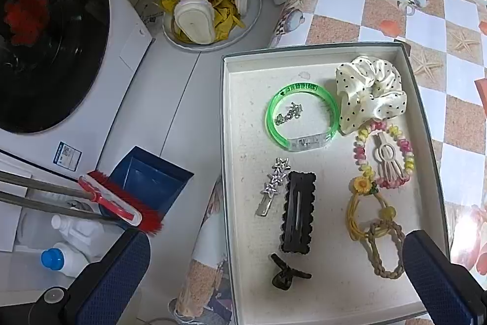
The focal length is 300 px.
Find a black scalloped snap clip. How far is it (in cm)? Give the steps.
Pixel: (300, 193)
Edges: (294, 252), (301, 172)
Span in the image = √((301 − 294)² + (252 − 172)²) = 80 px
Actual span ≈ 8.0 cm
Depth = focal length × actual span ÷ span in the image = 300 × 8.0 ÷ 80 = 30.0 cm
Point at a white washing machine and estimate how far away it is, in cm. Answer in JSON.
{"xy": [45, 70], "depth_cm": 59.1}
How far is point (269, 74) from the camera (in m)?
0.348
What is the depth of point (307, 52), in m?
0.330
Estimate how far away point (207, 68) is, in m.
1.024
